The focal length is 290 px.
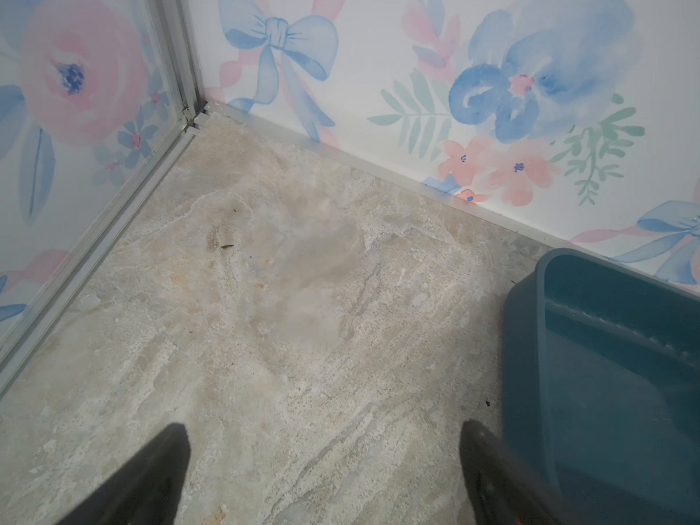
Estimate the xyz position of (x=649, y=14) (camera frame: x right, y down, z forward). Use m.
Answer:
(0.245, -0.191, 0.270)

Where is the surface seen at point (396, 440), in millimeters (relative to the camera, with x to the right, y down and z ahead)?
(42, 154, 273)

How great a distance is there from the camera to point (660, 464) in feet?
1.086

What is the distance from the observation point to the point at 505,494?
0.245 feet

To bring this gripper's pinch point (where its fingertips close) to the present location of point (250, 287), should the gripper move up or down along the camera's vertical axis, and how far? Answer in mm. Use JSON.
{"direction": "up", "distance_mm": 27}

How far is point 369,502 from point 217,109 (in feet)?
1.547

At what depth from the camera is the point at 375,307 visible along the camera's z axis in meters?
0.325

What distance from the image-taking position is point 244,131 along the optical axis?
384 mm

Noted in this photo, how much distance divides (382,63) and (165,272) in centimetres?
31.6

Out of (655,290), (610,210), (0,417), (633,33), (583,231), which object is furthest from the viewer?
(583,231)

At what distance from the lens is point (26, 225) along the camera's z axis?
0.251m

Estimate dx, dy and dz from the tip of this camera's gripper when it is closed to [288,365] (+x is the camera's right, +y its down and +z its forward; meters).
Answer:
(-0.051, 0.041, 0.182)

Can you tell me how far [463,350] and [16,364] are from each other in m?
0.417

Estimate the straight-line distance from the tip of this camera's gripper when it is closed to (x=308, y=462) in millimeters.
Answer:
189

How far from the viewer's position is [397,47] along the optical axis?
1.060ft

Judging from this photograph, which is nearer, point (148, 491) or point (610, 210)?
point (148, 491)

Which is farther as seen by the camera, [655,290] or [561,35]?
[655,290]

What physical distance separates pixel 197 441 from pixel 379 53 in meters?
0.401

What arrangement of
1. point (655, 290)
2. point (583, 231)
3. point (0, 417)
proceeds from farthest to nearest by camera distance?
point (583, 231) > point (655, 290) > point (0, 417)

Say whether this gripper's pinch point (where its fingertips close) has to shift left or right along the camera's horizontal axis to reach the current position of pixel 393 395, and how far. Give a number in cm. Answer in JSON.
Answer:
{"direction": "right", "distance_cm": 4.9}

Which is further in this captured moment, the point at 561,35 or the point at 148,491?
the point at 561,35

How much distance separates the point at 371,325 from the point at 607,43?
0.323 meters

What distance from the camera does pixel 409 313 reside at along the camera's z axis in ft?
1.091

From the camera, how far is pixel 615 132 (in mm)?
344

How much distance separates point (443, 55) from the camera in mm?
321

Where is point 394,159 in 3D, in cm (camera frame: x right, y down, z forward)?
(6.1, -13.7, 42.9)

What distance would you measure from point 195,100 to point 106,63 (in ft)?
0.414
